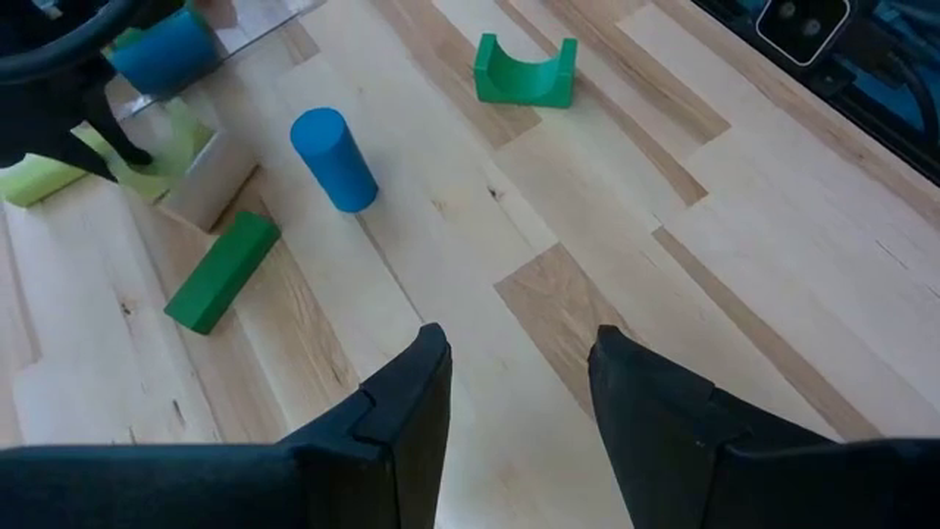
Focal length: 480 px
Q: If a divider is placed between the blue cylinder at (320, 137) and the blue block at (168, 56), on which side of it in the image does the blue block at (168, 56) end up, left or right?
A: left
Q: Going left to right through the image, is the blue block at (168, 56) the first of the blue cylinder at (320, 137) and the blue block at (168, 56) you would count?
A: yes
